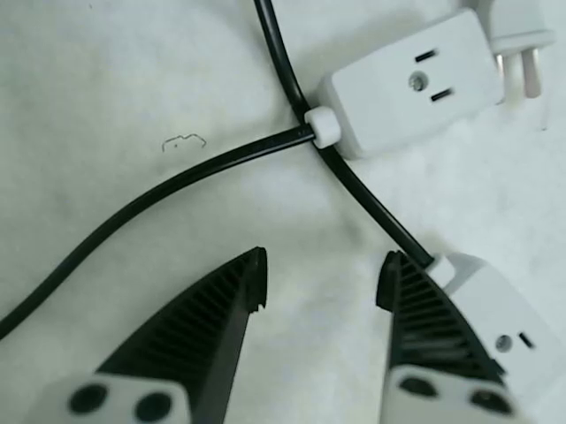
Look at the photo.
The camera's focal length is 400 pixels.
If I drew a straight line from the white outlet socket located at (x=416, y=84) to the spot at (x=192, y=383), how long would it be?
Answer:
10.0 centimeters
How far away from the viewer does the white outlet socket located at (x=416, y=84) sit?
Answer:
12.0 centimeters
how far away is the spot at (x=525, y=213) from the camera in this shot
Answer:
14.5 centimeters
